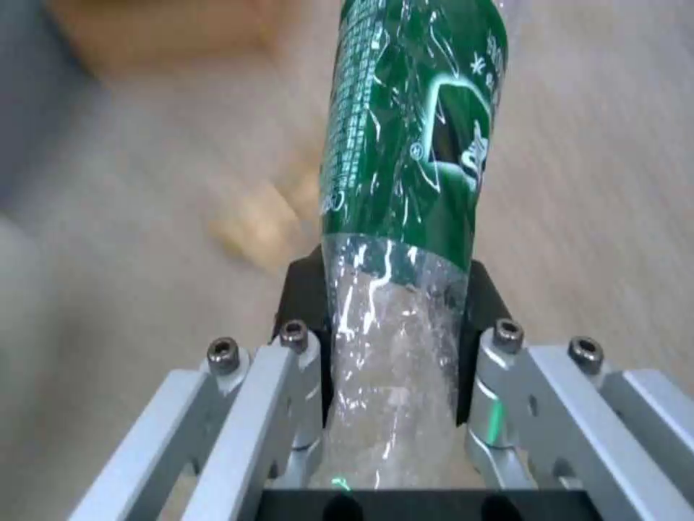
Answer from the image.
Operator: Depth estimate for the surface at (191, 322), please. (Unit: cm)
Robot: Around 44.8 cm.
Operator: What's the depth of the surface at (170, 37) in this frame, in cm?
Robot: Approximately 63.8 cm.
Operator: Distance from camera to the surface at (550, 181): does it exceed 60 cm? Write 1 for yes and 0 for no.
Robot: 0
